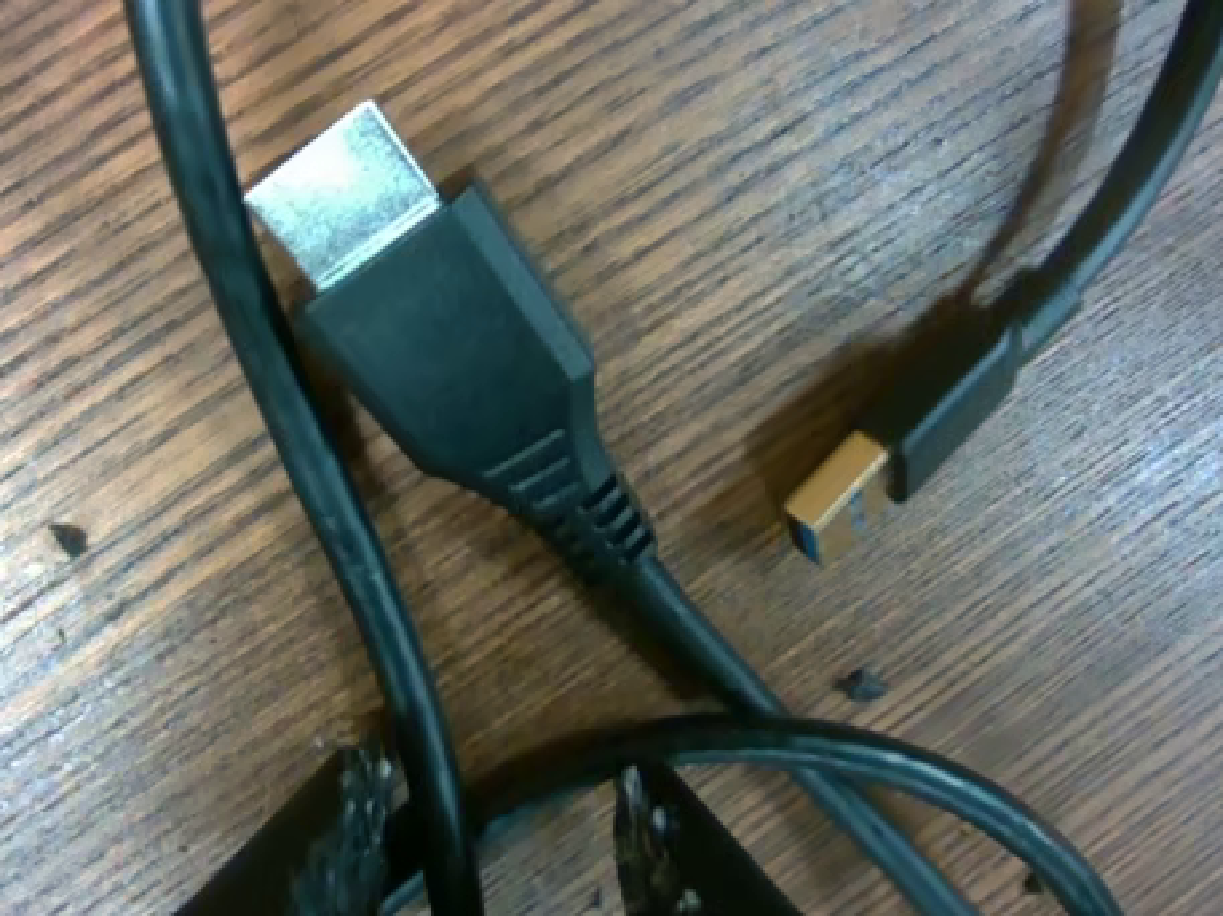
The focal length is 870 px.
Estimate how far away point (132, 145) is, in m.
0.085
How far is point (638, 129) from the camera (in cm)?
9.4
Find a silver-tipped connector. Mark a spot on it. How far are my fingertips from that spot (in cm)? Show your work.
Where the fingertips would meet: pixel (501, 792), depth ≈ 9.5 cm
Silver-tipped connector: pixel (343, 199), depth ≈ 7.6 cm
Forward = object depth − fingertip depth = 7.6 − 9.5 = -1.9 cm
Right of the fingertips ≈ -1.4 cm
Down from the fingertips ≈ -5.9 cm
Straight-line distance = √(forward² + right² + down²) = √((-1.9)² + (-1.4)² + (-5.9)²) = 6.4 cm
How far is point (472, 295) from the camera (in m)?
0.078
